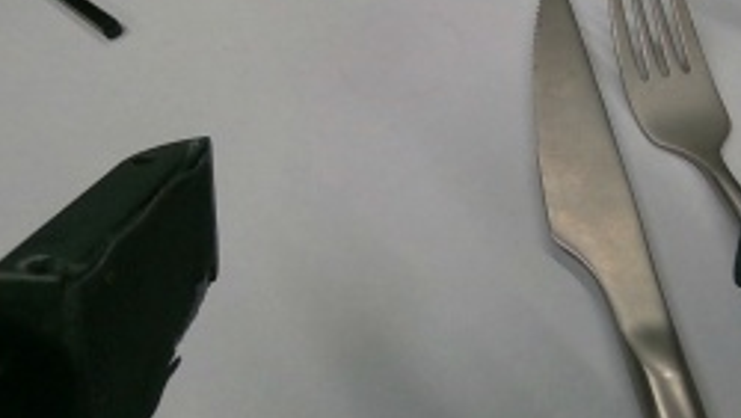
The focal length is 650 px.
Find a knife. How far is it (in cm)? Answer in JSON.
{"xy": [594, 214], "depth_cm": 15.4}
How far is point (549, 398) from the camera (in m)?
0.129
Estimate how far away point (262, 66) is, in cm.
20.1
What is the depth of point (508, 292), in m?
0.144
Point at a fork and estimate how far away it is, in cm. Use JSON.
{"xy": [668, 78], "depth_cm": 18.3}
